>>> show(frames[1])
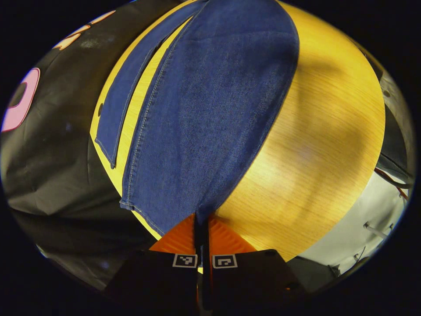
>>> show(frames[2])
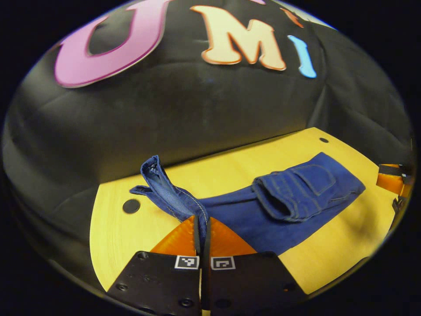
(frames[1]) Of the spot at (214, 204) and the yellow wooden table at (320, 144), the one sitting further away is the spot at (214, 204).
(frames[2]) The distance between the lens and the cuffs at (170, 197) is 15.6 cm.
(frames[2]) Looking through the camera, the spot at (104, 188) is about 35.8 cm away.
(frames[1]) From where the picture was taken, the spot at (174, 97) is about 16.3 cm away.
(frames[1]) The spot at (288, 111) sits 9.6 cm from the camera.
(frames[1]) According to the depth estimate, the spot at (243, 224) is 12.0 cm from the camera.
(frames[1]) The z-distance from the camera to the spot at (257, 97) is 10.6 cm.
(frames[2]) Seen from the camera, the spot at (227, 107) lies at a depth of 38.9 cm.
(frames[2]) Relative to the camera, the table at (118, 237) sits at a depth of 22.2 cm.
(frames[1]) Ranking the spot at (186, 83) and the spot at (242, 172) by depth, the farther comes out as the spot at (186, 83).
